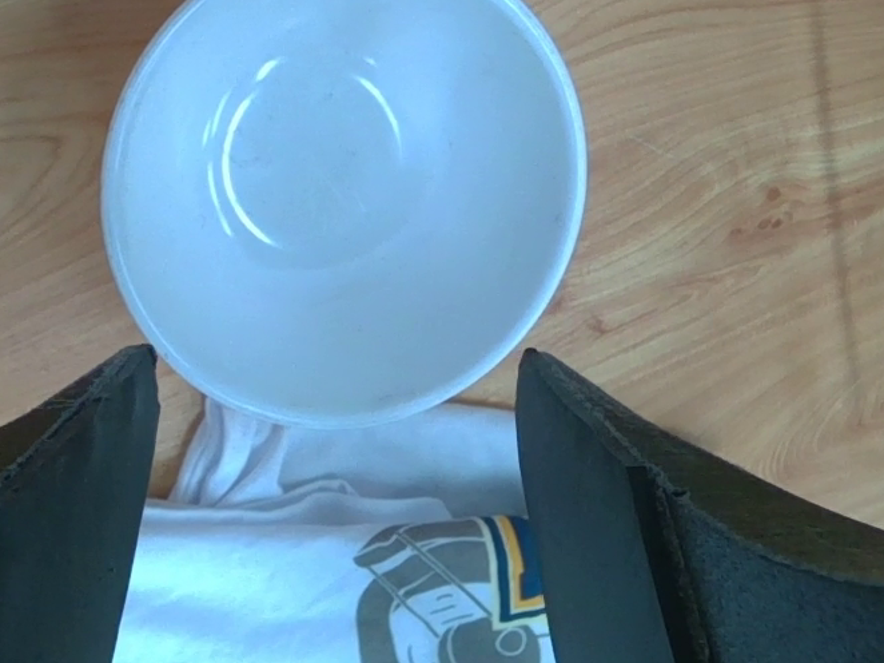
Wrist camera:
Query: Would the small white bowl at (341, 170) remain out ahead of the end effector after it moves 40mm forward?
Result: Yes.
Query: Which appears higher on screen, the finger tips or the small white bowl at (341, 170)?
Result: The small white bowl at (341, 170).
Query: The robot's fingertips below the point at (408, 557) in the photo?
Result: No.
